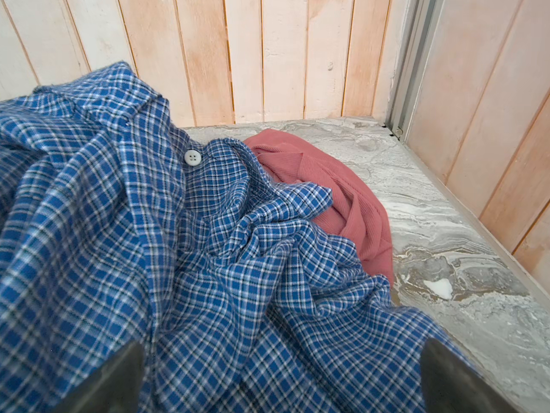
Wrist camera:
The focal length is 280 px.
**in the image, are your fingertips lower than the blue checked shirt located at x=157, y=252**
yes

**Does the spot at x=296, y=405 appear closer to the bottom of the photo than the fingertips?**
yes

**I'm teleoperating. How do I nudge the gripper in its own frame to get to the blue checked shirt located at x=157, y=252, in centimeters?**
5.5 to the left; 0.6 up; 4.4 forward

